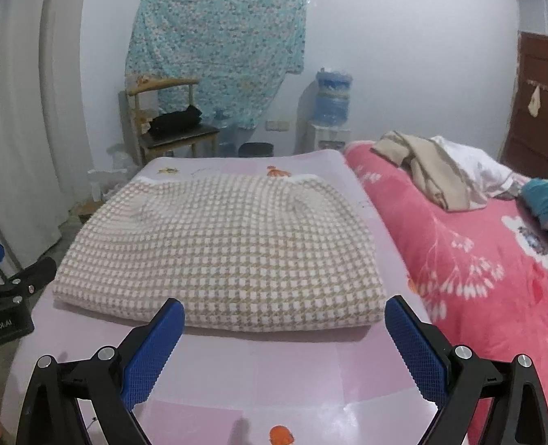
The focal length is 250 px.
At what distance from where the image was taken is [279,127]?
179.1 cm

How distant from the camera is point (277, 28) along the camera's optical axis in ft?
4.49

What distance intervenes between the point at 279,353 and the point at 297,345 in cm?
2.2

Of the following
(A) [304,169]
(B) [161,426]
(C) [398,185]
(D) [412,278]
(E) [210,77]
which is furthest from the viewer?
(E) [210,77]

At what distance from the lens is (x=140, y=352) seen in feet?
0.22

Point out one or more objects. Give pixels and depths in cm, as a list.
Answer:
- tan garment (430,168): 49.7 cm
- mat (279,376): 21.7 cm

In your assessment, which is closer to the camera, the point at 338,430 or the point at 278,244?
the point at 338,430

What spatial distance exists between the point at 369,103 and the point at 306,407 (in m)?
1.92

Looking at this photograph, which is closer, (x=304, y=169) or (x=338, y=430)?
(x=338, y=430)

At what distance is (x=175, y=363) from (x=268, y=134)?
1.79 meters

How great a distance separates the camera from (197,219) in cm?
32.5

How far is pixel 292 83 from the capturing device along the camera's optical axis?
1.60m

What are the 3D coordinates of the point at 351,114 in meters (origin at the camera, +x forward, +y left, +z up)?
(1.686, -0.570, 0.817)

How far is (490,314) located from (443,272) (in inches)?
3.89

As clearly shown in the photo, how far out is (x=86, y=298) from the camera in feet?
0.81

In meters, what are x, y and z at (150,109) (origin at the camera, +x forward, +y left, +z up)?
(1.479, 0.869, 0.800)

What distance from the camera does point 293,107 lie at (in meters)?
1.71

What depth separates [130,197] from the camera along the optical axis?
410mm
